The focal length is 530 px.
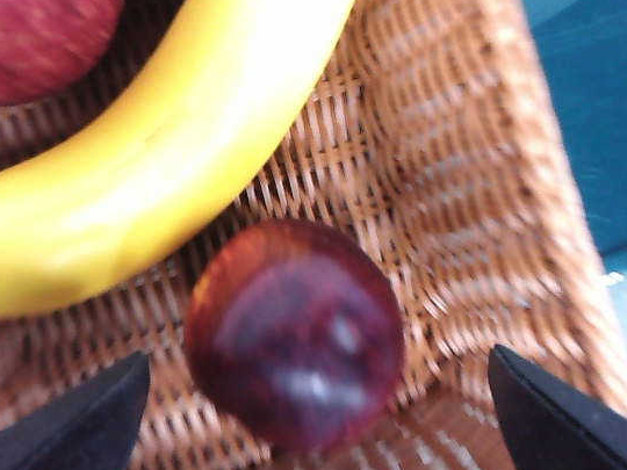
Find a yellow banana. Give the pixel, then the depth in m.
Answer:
(161,154), 0.137 m

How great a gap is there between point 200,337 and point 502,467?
97 millimetres

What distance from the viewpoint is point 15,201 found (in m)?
0.12

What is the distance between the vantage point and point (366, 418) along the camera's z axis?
12.7 centimetres

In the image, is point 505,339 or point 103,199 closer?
point 103,199

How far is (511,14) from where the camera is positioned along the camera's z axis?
0.14 meters

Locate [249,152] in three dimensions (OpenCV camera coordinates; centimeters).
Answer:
(-1.7, -2.2, 14.3)

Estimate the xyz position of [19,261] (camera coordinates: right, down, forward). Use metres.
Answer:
(-0.068, 0.006, 0.124)

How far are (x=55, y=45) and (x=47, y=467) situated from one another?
0.306 ft

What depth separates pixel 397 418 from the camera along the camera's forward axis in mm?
183

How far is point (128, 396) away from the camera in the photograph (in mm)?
111

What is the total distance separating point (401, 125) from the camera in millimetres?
177

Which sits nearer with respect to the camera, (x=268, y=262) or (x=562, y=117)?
(x=268, y=262)

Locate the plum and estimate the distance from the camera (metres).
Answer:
[295, 334], 0.122 metres

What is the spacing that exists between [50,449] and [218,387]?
0.04m

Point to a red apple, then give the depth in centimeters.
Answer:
(21, 21), 11.7 centimeters

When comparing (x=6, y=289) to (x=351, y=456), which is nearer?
(x=6, y=289)

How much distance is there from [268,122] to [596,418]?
10.1 cm

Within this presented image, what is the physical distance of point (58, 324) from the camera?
17.0 centimetres

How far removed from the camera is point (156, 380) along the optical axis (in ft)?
0.57
